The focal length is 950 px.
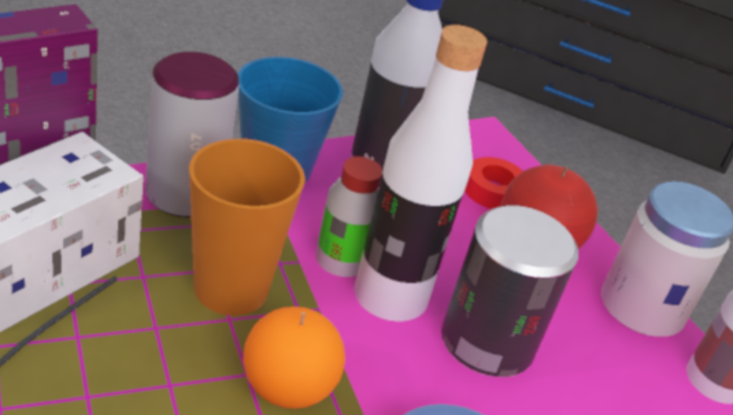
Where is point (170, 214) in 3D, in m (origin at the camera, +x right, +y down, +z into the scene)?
(-0.160, 0.006, 0.772)

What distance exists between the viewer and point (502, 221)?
2.196ft

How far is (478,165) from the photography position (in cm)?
88.5

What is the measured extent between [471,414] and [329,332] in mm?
111

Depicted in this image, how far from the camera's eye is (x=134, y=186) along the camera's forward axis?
2.234 feet

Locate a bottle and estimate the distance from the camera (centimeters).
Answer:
[399,70], 78.5 centimeters

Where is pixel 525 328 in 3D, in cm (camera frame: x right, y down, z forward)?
(11.2, 8.5, 66.7)

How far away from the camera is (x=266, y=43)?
245.6 centimetres

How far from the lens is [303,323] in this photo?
619 millimetres

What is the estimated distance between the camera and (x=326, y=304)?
0.729 m

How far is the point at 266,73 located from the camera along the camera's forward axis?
0.834 meters

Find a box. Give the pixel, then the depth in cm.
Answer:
(21, 82), 65.4 cm

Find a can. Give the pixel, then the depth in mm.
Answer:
[507, 291], 647 mm

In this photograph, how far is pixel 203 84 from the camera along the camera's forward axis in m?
0.712

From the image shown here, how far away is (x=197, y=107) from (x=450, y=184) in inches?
7.87
